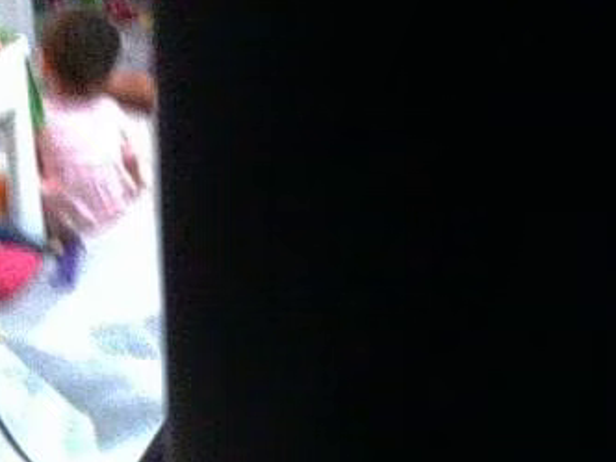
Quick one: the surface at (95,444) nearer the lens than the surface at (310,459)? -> nope
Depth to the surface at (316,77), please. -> 2.4 inches
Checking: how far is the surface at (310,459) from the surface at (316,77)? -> 1.3 inches
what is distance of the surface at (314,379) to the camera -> 2.5 inches
